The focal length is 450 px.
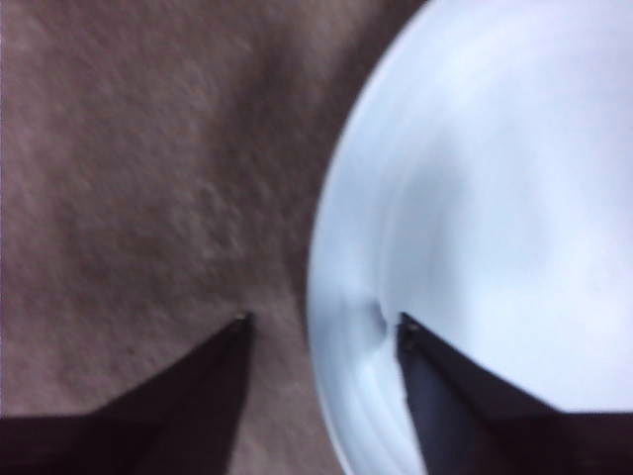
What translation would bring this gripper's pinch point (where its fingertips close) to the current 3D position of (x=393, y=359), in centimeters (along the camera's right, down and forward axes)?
(2.0, 0.6, 1.0)

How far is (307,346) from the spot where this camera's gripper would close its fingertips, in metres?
0.02

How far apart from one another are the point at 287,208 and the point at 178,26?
59mm

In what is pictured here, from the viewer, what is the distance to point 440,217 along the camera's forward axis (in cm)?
13.7

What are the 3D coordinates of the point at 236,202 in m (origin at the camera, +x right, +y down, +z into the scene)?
(-0.026, -0.011, 0.134)

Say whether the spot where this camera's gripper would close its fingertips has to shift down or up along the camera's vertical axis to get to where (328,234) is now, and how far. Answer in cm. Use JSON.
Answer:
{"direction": "up", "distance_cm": 3.1}

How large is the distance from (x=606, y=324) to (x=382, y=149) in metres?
0.10

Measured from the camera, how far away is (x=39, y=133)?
0.408 feet

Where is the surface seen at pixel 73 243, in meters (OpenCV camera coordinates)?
(-0.071, 0.002, 0.128)

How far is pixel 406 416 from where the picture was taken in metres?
0.13

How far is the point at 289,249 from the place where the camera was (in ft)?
0.45

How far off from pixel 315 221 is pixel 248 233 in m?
0.02

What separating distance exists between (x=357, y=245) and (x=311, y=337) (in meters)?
0.03

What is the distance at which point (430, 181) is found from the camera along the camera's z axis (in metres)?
0.13

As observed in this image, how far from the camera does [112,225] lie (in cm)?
12.9

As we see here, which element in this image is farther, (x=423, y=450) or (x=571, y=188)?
(x=571, y=188)

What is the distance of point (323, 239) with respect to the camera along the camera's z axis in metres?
0.12

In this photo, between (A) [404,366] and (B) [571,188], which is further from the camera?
(B) [571,188]

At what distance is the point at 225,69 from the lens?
13.0cm

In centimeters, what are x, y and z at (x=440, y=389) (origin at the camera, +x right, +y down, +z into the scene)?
(2.5, 3.2, 9.6)

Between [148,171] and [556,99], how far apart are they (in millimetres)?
124

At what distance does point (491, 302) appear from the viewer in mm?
144

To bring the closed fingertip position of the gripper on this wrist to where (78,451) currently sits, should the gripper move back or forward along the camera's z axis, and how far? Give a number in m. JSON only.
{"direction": "back", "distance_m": 0.070}
